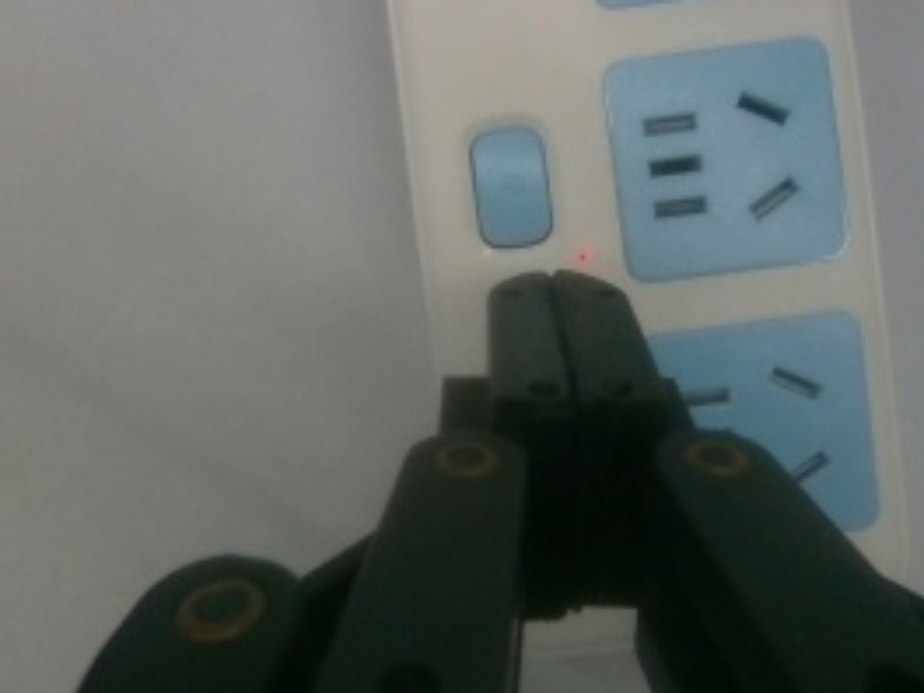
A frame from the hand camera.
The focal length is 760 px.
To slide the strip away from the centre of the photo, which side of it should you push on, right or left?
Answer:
Left.
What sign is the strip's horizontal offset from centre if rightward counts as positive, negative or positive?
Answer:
Positive.
